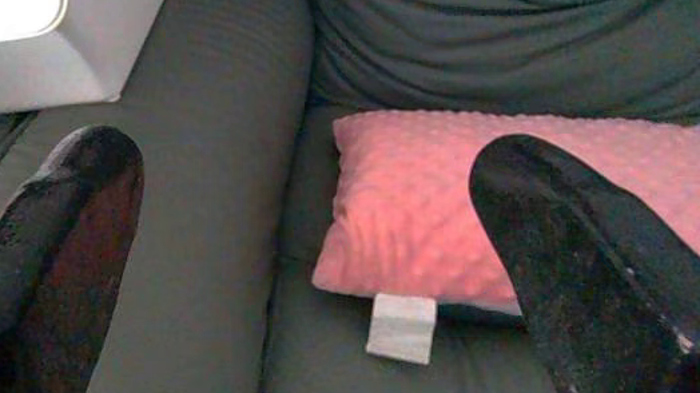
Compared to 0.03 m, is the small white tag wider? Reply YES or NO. YES
